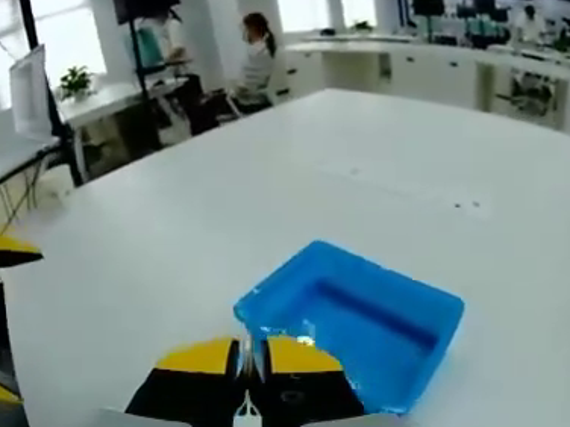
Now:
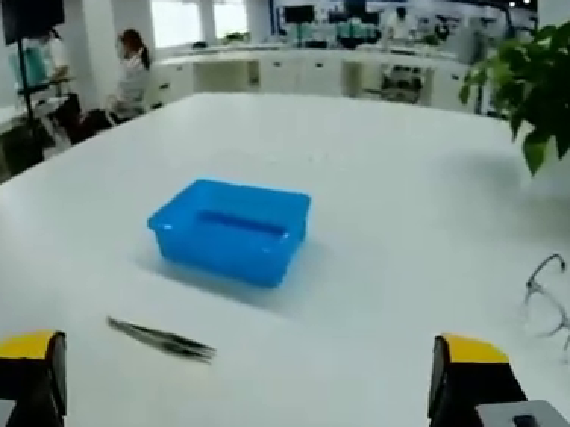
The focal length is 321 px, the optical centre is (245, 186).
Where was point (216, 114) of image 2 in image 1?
[346, 120]
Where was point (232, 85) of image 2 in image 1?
[362, 79]
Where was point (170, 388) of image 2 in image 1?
out of view
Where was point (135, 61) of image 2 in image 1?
[259, 46]
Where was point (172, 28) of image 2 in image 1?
[299, 13]
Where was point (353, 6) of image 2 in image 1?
[482, 2]
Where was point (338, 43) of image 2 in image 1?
[468, 40]
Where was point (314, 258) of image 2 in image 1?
[448, 386]
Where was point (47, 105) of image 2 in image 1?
[164, 86]
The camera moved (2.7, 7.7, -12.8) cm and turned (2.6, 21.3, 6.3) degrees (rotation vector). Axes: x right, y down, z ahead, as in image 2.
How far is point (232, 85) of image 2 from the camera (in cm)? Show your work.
Same point in image 1: (362, 79)
Lens distortion: too large to triangulate
Depth ≈ 384.4 cm
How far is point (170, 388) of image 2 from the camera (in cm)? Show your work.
Same point in image 1: out of view, so can't triangulate
Depth ≈ 22.4 cm
